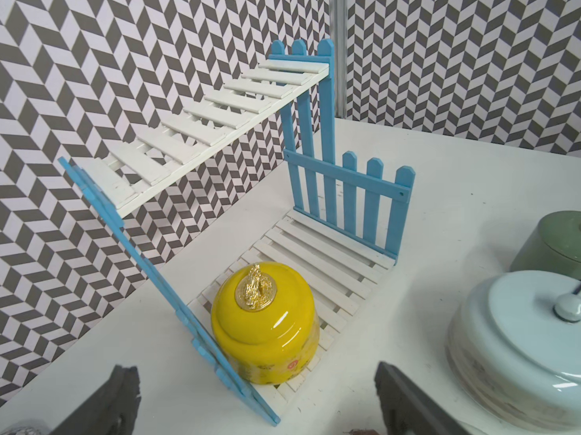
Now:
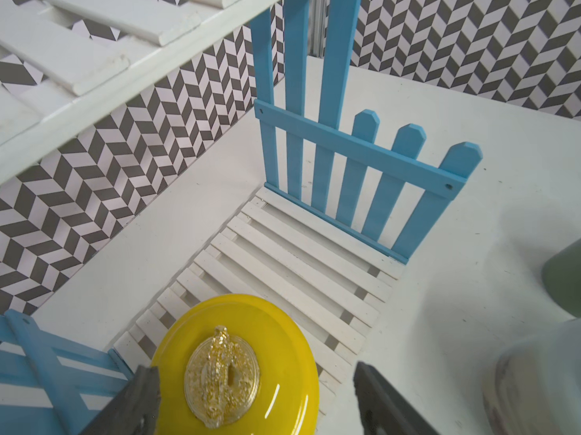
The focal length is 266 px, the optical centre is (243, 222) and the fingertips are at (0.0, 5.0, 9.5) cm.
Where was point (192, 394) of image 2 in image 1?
[239, 296]
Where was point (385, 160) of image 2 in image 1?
[364, 181]
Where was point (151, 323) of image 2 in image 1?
[212, 294]
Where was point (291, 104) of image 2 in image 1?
[306, 150]
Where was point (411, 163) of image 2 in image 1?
[378, 181]
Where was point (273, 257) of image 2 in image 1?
[297, 254]
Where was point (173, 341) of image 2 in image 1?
[229, 281]
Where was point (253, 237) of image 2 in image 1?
[283, 242]
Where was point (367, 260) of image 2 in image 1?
[366, 256]
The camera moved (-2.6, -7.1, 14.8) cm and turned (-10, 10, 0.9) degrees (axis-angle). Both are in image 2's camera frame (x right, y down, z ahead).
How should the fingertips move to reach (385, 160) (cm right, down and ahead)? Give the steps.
Same point in image 1: (364, 181)
Lens distortion: small
With the camera's turn undone = (364, 181) rotated by (10, -10, -0.9) degrees = (314, 134)
Disparity in x = 314 - 385 = -71 px
Pixels from centre = 314 - 243 = 71 px
Depth = (focal length * move right - pixels from centre * move ahead) / disparity = (266 * (-2.6) - 71 * 14.8) / (-71) = (-691.6 - 1050.8) / (-71) = -1742.4 / (-71) = 24.5 cm
Right of the camera: about 13.0 cm
Down from the camera: about -5.4 cm
Offset = (right, down, depth) - fingertips = (13.0, -5.4, 24.5) - (0.0, 5.0, 9.5) = (13.0, -10.4, 15.0) cm
Between the fingers? no
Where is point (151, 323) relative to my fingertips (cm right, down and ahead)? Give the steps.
Same point in image 1: (212, 294)
Lens distortion: small
With the camera's turn undone = (212, 294) rotated by (10, -10, -0.9) degrees = (166, 248)
Disparity in y = 248 - 323 = -75 px
Pixels from centre = 248 - 222 = 26 px
Depth = (focal length * move down - pixels from centre * move ahead) / disparity = (266 * (-7.1) - 26 * 14.8) / (-75) = (-1888.6 - 384.8) / (-75) = -2273.4 / (-75) = 30.3 cm
Right of the camera: about -10.5 cm
Down from the camera: about 10.9 cm
Offset = (right, down, depth) - fingertips = (-10.5, 10.9, 30.3) - (0.0, 5.0, 9.5) = (-10.5, 5.9, 20.8) cm
Between the fingers? no
